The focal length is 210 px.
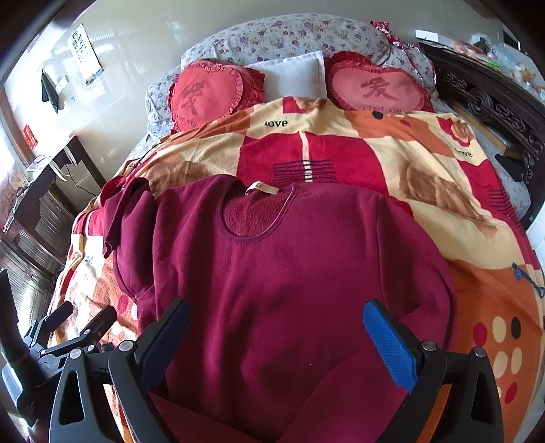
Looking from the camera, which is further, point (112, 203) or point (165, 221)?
point (112, 203)

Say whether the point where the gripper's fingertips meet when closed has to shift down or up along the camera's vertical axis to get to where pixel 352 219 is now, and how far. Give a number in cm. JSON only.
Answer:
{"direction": "up", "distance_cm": 6.2}

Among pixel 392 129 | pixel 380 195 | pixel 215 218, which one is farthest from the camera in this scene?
pixel 392 129

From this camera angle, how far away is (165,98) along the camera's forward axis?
667mm

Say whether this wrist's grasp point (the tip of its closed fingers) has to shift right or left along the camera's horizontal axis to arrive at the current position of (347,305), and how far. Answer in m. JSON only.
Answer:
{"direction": "right", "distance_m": 0.070}

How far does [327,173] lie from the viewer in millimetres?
344

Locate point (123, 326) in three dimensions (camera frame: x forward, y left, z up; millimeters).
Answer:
(245, 234, -132)

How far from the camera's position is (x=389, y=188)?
30.0 cm

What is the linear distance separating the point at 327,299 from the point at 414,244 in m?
0.116

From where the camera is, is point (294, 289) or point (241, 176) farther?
point (241, 176)

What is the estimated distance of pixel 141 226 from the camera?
261mm

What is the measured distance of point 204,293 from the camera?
0.762ft

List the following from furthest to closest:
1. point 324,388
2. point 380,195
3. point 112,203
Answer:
point 112,203, point 380,195, point 324,388

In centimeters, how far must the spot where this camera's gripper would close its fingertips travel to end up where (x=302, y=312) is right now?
7.7

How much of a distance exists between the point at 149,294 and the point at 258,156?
1.041 feet

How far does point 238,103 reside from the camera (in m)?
0.538

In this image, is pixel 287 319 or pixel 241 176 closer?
pixel 287 319

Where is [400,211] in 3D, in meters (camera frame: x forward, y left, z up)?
(0.214, -0.148, 0.037)

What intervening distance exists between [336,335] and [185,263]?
187 millimetres

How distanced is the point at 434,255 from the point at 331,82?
0.733 metres

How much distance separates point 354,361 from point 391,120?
50.3 centimetres

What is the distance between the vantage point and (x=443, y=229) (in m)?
0.218

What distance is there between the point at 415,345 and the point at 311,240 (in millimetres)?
165

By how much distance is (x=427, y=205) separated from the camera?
0.777ft

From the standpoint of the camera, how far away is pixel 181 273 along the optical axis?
0.765 ft

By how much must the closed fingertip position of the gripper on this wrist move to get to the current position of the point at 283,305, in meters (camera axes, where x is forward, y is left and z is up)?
(0.073, -0.009, -0.026)

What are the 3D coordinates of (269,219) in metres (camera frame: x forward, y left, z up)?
(0.244, 0.005, 0.026)
